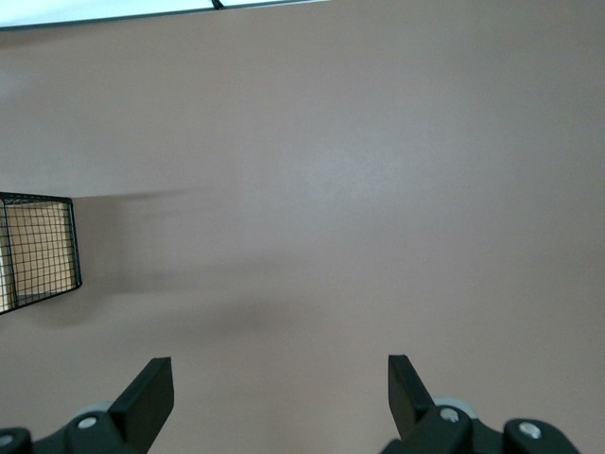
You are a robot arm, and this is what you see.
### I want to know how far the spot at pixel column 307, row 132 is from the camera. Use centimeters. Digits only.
62.8

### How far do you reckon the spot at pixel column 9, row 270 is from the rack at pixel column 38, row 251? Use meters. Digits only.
0.076

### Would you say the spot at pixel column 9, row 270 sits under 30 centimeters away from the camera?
no

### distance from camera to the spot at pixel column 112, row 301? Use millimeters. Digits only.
644

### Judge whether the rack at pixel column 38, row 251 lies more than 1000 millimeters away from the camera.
no

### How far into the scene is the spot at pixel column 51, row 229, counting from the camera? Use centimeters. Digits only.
59.6

